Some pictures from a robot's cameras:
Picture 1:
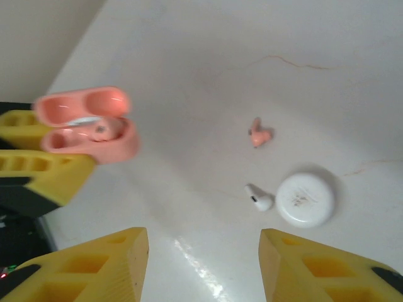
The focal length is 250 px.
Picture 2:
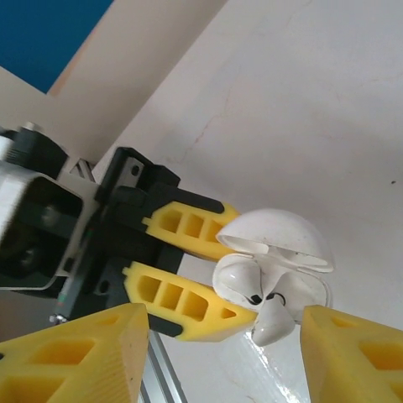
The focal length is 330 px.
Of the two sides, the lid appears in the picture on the right.
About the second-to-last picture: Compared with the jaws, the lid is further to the left in the image.
